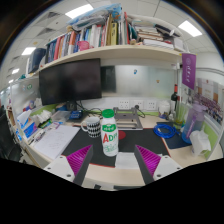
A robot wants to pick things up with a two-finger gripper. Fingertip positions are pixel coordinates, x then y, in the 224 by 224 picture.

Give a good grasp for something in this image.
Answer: [[99, 121], [117, 119]]

